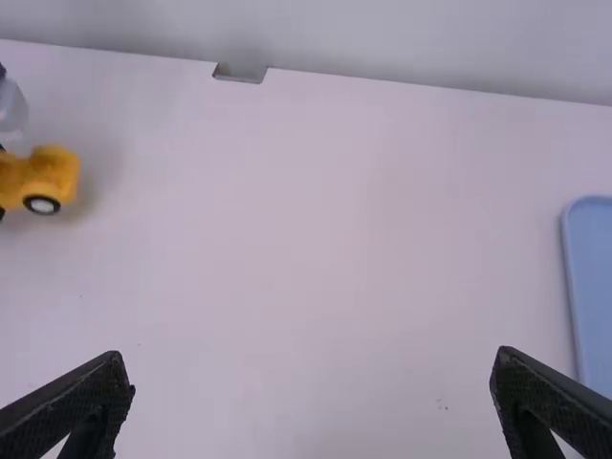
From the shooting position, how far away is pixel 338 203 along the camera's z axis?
0.364 m

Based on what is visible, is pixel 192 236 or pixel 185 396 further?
pixel 192 236

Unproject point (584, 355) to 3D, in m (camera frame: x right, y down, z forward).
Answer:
(0.209, 0.091, 0.279)

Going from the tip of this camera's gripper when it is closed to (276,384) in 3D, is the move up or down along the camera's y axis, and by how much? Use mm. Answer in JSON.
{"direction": "down", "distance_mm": 80}

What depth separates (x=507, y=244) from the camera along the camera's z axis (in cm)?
33.6

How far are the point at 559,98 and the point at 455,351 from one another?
0.350 metres

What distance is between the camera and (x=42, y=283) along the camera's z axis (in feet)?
1.098

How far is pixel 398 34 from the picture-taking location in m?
0.423

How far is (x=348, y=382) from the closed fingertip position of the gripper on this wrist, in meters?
0.207

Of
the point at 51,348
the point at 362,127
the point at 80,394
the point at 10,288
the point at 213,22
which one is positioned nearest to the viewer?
the point at 80,394

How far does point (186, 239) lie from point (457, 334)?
0.821 feet

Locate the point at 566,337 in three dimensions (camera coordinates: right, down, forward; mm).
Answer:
(205, 81, 293)

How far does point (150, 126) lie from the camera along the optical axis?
425 mm

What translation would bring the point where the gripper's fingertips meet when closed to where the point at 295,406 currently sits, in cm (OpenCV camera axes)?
(-0.9, 9.4, 18.3)

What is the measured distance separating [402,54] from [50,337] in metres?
0.462

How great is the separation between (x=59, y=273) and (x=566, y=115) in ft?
1.790

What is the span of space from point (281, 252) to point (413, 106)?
234 millimetres

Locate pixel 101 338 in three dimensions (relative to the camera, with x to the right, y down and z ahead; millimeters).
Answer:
(-170, 86, 309)

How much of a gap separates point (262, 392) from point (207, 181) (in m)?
0.212

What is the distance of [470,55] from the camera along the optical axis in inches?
16.72

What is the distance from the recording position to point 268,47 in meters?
0.469

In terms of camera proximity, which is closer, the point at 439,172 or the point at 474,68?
the point at 439,172

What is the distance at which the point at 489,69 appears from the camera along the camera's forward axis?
43.3cm

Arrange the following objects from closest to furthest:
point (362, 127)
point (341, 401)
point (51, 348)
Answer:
point (341, 401), point (51, 348), point (362, 127)

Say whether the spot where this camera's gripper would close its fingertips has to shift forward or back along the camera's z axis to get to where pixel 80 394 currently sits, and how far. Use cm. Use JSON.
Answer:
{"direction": "back", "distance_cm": 1.8}

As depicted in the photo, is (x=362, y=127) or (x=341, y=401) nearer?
(x=341, y=401)

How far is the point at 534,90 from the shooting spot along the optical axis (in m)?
0.443
